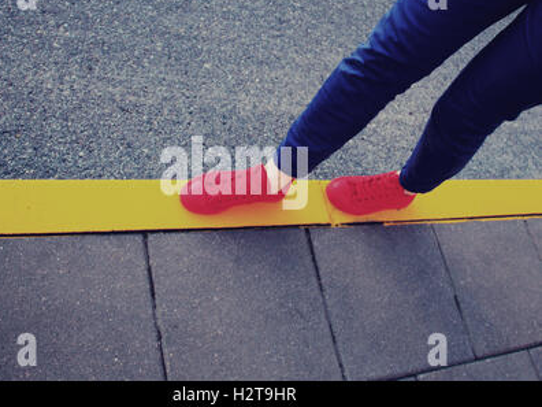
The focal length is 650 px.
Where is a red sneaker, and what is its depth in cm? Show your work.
Pixel: (226, 191)
Edge pixels: (181, 196), (288, 187)
Span in pixels = √((288 - 181)² + (196 - 187)²) = 107 px
Actual span ≈ 25.8 cm
Depth = focal length × actual span / span in pixels = 650 × 25.8 / 107 = 156.7 cm
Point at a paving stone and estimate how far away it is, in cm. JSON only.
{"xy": [49, 309], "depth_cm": 141.4}
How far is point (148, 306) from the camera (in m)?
1.466
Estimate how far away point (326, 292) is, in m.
1.593
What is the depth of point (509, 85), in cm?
124.4
